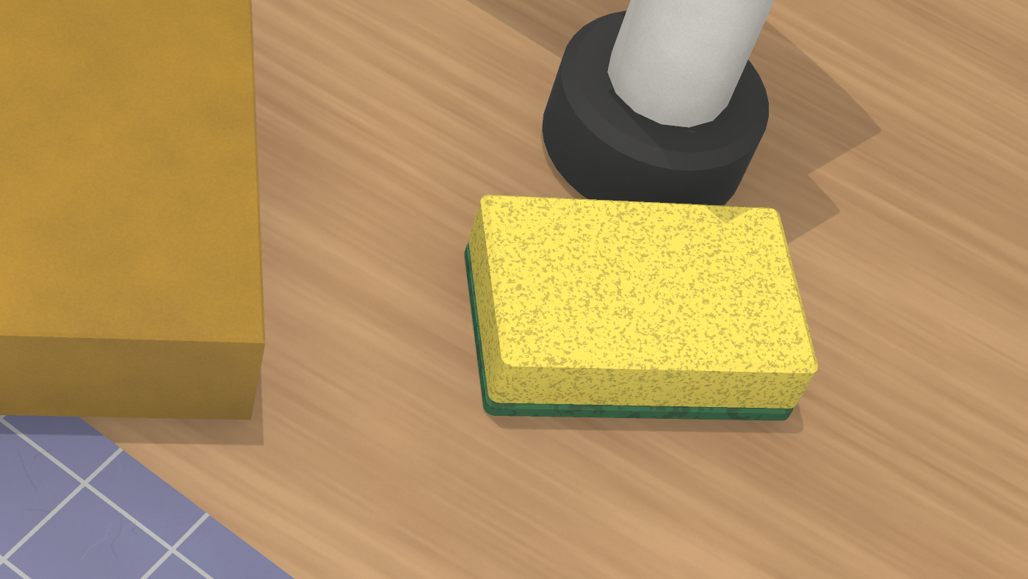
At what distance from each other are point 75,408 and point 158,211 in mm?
59

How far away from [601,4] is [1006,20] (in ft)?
0.533

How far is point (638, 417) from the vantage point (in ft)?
1.831

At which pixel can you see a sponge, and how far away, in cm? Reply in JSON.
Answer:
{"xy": [635, 310], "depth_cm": 54.7}

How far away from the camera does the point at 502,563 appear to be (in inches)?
20.46

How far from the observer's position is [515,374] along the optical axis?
53.1 centimetres

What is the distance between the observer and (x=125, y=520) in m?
0.500

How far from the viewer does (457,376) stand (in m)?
0.555

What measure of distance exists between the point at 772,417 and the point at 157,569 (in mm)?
192

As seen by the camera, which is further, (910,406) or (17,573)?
(910,406)

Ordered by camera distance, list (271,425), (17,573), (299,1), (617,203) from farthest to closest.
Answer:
(299,1) → (617,203) → (271,425) → (17,573)

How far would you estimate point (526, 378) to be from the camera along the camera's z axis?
0.533 m

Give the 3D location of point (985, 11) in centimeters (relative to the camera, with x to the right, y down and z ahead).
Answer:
(18.0, -10.6, 70.9)

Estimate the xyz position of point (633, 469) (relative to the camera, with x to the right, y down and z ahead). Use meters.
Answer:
(0.035, 0.053, 0.548)

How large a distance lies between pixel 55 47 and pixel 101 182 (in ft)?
0.171

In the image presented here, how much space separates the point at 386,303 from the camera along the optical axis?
0.566 metres

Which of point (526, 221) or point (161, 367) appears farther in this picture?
point (526, 221)

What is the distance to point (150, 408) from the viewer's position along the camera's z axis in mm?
515
